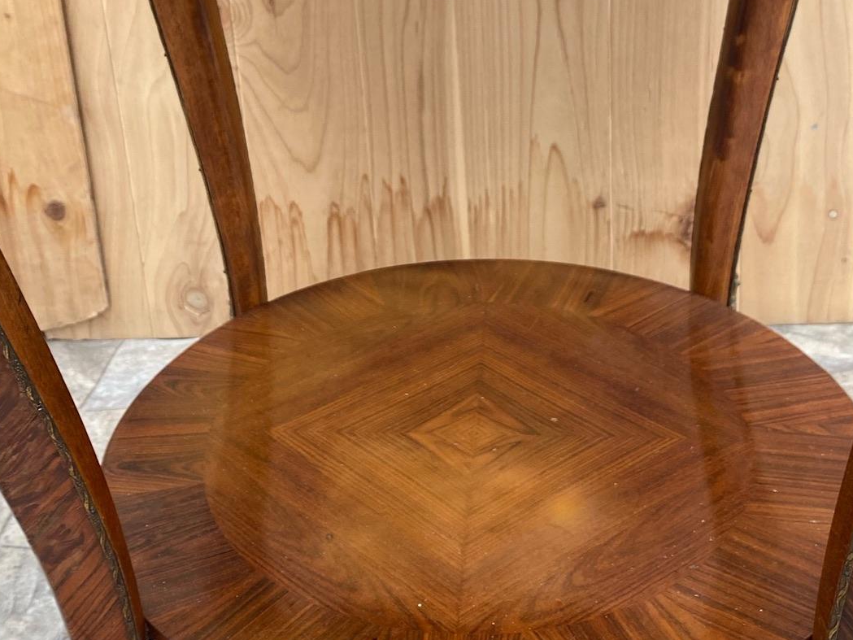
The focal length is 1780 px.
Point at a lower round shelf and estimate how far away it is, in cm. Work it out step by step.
Location: (485, 508)
Opposite edges: (119, 508), (833, 501)
Span in pixels = sqrt((833 - 119)^2 + (508 - 501)^2) = 714 px
True span ≈ 33.3 cm
Distance = focal length * true span / span in pixels = 1780 * 33.3 / 714 = 83.0 cm
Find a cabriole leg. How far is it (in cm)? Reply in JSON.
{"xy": [9, 391], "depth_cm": 67.2}
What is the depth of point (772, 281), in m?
1.21
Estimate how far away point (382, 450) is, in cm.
87.6
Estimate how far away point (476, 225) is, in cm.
119.3
